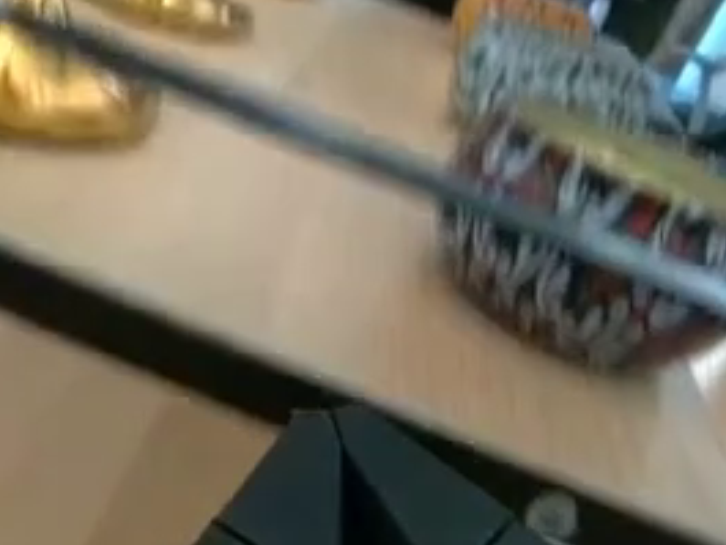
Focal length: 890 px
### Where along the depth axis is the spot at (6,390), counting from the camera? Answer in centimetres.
31.8 centimetres.

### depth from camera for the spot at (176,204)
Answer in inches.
6.4 inches.

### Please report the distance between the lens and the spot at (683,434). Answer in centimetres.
16.2 centimetres.

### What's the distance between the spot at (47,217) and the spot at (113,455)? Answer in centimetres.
19.2 centimetres.

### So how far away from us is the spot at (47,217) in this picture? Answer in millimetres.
140 millimetres.

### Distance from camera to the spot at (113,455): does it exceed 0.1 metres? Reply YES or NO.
YES.

